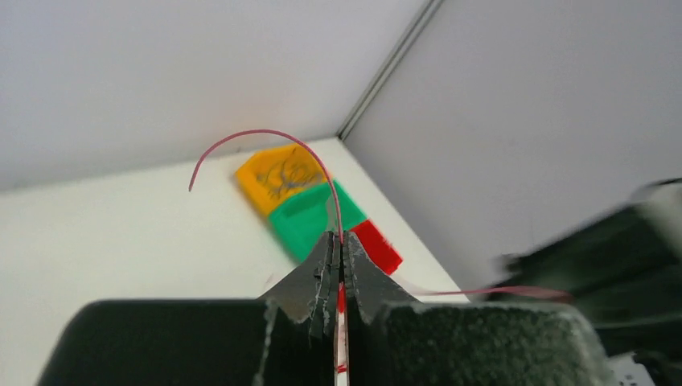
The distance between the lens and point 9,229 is 49.5 centimetres.
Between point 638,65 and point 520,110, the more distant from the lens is point 520,110.
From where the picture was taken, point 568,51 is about 68.9 centimetres away.
